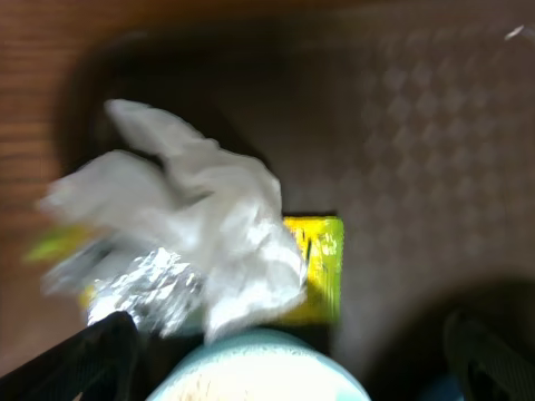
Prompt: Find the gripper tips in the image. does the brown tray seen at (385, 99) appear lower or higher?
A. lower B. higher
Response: B

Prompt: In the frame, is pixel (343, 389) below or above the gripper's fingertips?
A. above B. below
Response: B

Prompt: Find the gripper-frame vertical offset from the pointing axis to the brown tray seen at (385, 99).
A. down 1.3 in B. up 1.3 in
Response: B

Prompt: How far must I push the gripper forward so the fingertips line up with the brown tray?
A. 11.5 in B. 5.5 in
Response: B

